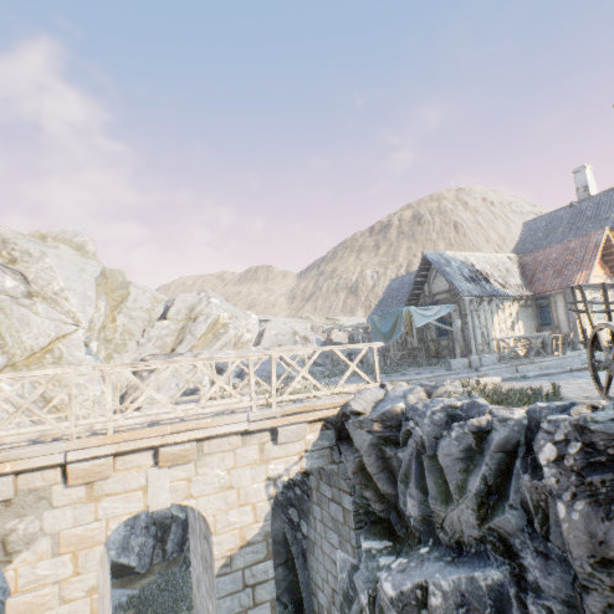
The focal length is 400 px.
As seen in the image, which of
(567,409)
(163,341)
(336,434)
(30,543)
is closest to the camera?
(567,409)

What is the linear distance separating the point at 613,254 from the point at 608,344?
65.1 ft

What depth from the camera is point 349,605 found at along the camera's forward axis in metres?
8.73

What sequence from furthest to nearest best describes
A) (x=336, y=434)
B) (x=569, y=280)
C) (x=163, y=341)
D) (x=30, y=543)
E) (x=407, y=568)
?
1. (x=163, y=341)
2. (x=569, y=280)
3. (x=336, y=434)
4. (x=30, y=543)
5. (x=407, y=568)

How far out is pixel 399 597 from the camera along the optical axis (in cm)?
538

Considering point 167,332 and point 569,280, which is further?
point 167,332

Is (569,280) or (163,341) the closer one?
(569,280)

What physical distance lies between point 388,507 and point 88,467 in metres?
5.44

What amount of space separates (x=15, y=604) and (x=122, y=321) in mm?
23485

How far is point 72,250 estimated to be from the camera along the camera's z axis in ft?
95.7

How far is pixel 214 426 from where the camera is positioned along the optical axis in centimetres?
778

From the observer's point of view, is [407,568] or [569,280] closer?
[407,568]

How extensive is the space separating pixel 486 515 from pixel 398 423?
246 cm

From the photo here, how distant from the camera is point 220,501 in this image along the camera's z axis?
775 cm

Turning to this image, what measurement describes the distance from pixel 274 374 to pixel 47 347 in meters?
19.9

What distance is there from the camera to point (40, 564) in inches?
260

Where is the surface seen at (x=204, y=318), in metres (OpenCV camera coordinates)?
(-7.24, 0.92, 29.23)

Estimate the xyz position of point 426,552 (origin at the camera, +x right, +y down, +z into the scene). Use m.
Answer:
(1.85, 3.76, 5.89)

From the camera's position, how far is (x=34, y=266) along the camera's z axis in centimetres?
2611

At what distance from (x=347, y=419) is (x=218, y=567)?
12.0 ft

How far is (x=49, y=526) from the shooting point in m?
6.72

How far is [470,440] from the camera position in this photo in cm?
538

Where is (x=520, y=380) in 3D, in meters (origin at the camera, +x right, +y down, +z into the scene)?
(5.48, 1.91, 9.76)
